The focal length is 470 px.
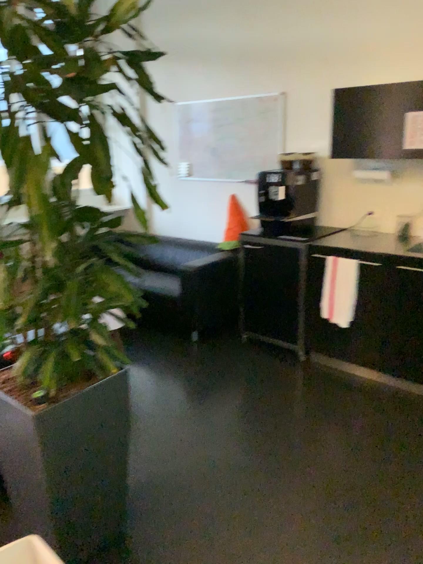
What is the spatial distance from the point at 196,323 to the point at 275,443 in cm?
142

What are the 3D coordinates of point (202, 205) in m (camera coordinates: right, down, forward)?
(-0.07, -0.67, 4.43)

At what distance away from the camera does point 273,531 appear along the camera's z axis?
1.94 meters

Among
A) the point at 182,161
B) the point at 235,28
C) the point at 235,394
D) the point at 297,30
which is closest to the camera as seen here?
the point at 235,394

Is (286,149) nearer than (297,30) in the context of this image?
No

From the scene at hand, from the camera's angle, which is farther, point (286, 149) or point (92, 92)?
point (286, 149)

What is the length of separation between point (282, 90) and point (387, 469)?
277cm

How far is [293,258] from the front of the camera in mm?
3252

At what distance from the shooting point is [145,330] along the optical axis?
4012 millimetres

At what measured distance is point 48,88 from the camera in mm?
1376

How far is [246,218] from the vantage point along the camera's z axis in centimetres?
412

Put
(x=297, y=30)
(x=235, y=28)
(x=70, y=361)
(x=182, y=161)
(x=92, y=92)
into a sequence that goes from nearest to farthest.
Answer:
(x=92, y=92) → (x=70, y=361) → (x=297, y=30) → (x=235, y=28) → (x=182, y=161)

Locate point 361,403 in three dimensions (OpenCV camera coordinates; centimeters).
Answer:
(93, 78, 287)

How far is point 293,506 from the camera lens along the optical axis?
2.07m

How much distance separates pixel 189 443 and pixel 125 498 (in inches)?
20.7

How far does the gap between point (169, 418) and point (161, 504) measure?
2.24 feet

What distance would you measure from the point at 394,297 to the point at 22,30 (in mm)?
2369

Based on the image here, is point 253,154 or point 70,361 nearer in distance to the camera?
point 70,361

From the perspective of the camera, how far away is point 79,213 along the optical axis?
1614 mm

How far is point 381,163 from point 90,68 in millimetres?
2420

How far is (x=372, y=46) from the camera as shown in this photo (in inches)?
124

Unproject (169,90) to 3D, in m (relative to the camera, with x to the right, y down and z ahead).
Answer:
(-0.38, -1.73, 4.37)

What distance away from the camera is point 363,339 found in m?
3.02
